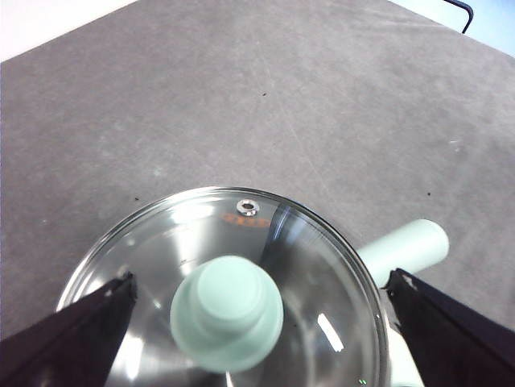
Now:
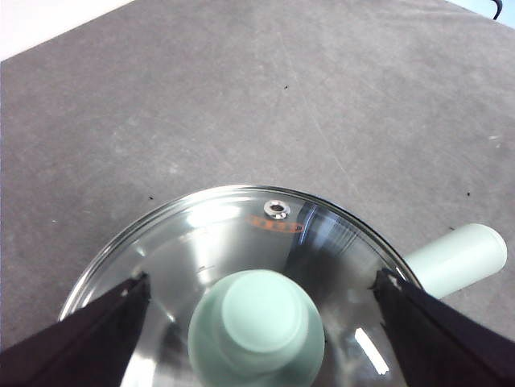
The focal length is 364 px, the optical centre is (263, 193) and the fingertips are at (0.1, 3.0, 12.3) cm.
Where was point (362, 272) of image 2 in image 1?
[319, 260]
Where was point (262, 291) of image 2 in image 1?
[230, 271]
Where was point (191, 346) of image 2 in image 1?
[173, 320]
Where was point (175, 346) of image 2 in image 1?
[159, 331]
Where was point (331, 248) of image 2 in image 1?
[294, 240]
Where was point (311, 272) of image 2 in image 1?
[275, 259]
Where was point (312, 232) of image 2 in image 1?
[278, 227]
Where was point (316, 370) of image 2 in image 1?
[276, 334]
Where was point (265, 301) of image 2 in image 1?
[232, 279]
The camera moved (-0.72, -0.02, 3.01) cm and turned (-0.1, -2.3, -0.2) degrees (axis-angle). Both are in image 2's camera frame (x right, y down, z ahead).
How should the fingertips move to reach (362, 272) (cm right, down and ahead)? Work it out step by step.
In image 1: (319, 260)
Lens distortion: small
With the camera's turn undone = (319, 260) rotated by (0.1, 2.3, 0.2) degrees = (334, 260)
Shift in x = 334 − 362 = -28 px
Pixels from centre = 334 − 263 = 71 px
Depth = (focal length × move right − pixels from centre × move ahead) ÷ shift = (364 × (-0.72) − 71 × 3.01) ÷ (-28) = (-262.08 − 213.71) ÷ (-28) = -475.79 ÷ (-28) = 17.0 cm
Right of the camera = (x − centre x) × depth ÷ focal length = (362 − 263) × 17.0 ÷ 364 = 4.6 cm
Down from the camera = (y − centre y) × depth ÷ focal length = (272 − 193) × 17.0 ÷ 364 = 3.7 cm
Offset = (right, down, depth) − fingertips = (4.6, 3.7, 17.0) − (0.1, 3.0, 12.3) = (4.5, 0.7, 4.7) cm
If I closed now, would that point be between the fingertips? no
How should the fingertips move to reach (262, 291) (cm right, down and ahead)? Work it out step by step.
In image 1: (230, 271)
Lens distortion: small
With the camera's turn undone = (230, 271) rotated by (0.1, 2.3, 0.2) degrees = (244, 270)
Shift in y = 270 − 291 = -21 px
Pixels from centre = 270 − 193 = 77 px
Depth = (focal length × move down − pixels from centre × move ahead) ÷ shift = (364 × (-0.02) − 77 × 3.01) ÷ (-21) = (-7.28 − 231.77) ÷ (-21) = -239.05 ÷ (-21) = 11.4 cm
Right of the camera = (x − centre x) × depth ÷ focal length = (262 − 263) × 11.4 ÷ 364 = 0.0 cm
Down from the camera = (y − centre y) × depth ÷ focal length = (291 − 193) × 11.4 ÷ 364 = 3.1 cm
Offset = (right, down, depth) − fingertips = (0.0, 3.1, 11.4) − (0.1, 3.0, 12.3) = (-0.1, 0.1, -0.9) cm
If I closed now, would that point be between the fingertips? yes
